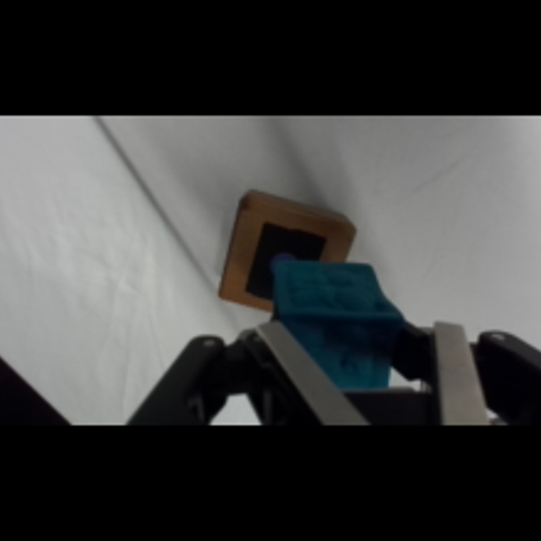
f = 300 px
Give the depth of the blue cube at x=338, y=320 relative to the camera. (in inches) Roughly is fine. The camera is 5 in from the blue cube at x=338, y=320.
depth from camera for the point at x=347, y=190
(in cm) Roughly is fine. Around 24 cm.
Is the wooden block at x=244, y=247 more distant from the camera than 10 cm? Yes
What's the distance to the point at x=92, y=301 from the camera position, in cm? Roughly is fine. 30 cm.
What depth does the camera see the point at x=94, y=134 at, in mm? Its depth is about 242 mm.
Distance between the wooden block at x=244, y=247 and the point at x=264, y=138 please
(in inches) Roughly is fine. Roughly 3 in in a straight line.
